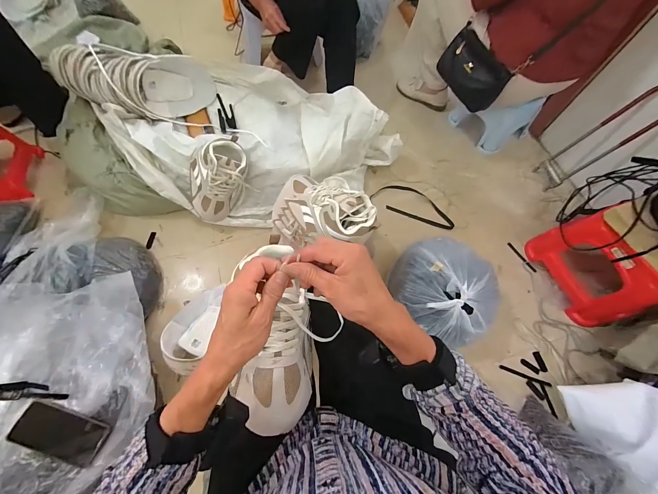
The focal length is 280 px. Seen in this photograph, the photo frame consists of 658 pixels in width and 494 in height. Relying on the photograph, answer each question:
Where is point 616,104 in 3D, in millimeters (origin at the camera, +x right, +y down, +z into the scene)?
(955, -473, 928)

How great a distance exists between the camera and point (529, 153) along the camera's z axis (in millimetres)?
1181

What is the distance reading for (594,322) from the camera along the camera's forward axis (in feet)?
2.81

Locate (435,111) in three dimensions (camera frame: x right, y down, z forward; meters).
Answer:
(0.474, -0.603, 1.239)

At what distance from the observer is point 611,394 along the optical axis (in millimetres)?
693

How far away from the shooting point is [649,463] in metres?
0.61

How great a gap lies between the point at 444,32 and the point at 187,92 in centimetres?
91.6

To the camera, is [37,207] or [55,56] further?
[37,207]

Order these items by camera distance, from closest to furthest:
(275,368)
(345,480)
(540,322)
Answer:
(345,480), (275,368), (540,322)

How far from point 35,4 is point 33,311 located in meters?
1.81

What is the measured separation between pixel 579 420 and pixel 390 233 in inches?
28.17

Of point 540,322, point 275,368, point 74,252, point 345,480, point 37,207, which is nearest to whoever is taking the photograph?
point 345,480

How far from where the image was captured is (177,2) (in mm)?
1558

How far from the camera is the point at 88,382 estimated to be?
0.60 metres

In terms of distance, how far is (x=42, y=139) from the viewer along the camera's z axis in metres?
1.11

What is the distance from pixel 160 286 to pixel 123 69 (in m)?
0.64

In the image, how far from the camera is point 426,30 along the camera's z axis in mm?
1045

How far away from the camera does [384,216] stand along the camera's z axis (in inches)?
39.24

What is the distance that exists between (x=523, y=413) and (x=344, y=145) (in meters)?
0.91

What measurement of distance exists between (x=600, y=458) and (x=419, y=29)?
1419mm

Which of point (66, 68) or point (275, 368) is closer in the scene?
point (275, 368)

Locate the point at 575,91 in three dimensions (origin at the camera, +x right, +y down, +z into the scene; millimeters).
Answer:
(861, -542, 974)

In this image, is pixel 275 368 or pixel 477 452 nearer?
pixel 477 452
